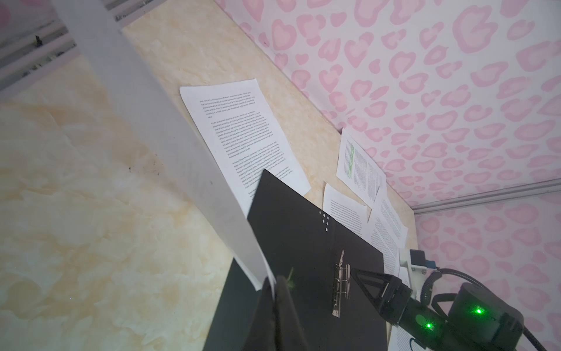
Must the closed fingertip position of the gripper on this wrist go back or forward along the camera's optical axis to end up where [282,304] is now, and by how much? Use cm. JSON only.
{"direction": "back", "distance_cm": 2.1}

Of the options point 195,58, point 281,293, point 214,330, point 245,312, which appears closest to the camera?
point 281,293

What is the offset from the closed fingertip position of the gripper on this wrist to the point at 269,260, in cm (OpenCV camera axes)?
(-0.6, 10.0, 27.6)

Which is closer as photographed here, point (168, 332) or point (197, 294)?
point (168, 332)

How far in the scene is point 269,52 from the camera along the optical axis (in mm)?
575

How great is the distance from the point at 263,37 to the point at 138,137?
1.444 ft

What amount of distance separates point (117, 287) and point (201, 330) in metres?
0.122

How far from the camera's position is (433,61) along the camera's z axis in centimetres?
49.6

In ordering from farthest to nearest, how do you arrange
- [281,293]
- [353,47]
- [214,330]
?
[353,47] → [214,330] → [281,293]

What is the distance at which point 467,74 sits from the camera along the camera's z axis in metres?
0.496

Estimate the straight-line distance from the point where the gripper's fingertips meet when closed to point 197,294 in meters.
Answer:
0.246

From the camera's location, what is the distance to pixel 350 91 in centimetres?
60.4

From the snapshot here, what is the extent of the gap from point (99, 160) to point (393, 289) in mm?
502

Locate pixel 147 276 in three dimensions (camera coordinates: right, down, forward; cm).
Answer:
(-16.4, 12.4, 25.7)

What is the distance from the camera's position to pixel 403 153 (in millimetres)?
720

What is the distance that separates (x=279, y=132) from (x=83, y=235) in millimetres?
392

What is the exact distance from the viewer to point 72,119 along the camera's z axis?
0.842 feet

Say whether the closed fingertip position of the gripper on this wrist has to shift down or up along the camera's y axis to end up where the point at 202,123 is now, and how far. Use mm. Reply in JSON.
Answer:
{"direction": "up", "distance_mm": 142}

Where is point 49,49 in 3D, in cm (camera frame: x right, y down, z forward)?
(-30.8, -16.2, 27.0)

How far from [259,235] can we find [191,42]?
0.396 metres

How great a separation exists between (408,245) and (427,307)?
471 millimetres

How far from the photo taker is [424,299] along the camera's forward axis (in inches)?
14.07

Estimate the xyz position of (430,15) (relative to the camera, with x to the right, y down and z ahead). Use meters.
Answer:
(0.349, -0.331, 0.434)

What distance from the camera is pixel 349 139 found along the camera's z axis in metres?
0.714

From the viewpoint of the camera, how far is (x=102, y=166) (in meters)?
0.262

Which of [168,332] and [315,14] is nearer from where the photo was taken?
[168,332]

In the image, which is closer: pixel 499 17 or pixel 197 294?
pixel 197 294
